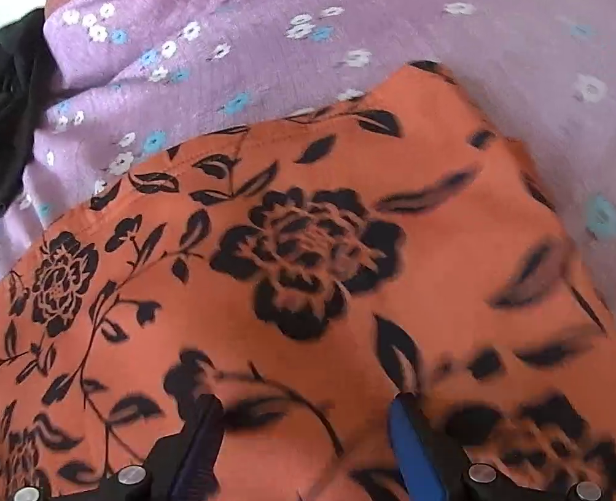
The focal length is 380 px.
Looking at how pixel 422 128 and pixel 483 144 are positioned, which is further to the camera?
pixel 422 128

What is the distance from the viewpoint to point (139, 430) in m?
0.129

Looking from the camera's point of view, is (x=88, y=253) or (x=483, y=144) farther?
(x=88, y=253)

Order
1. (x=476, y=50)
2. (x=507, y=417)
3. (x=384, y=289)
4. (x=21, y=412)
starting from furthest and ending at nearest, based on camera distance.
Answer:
(x=476, y=50) > (x=21, y=412) > (x=384, y=289) > (x=507, y=417)

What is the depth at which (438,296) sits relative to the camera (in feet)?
0.401

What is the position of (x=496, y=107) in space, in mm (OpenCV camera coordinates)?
(104, -83, 182)

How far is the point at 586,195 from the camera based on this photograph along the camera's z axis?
0.143 m

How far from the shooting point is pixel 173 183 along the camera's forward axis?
194 mm

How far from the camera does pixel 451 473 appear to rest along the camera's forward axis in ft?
0.231

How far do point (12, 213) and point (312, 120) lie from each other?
14.51 inches

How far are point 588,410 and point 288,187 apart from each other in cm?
14.9

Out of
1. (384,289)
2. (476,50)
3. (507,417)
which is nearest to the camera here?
(507,417)

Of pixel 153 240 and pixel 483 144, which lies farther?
pixel 153 240

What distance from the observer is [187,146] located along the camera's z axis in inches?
7.98

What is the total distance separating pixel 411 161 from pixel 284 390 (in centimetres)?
11.1

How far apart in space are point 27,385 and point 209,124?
0.691 ft

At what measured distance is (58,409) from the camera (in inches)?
5.79

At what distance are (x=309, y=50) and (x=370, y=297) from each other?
0.701ft

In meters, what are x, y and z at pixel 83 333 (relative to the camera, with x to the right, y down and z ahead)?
(-0.116, 0.039, 0.166)

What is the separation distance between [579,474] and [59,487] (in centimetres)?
21.7

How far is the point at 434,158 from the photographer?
0.513ft

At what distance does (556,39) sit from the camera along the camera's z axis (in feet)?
0.624

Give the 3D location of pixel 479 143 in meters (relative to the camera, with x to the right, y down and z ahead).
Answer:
(0.073, -0.048, 0.146)
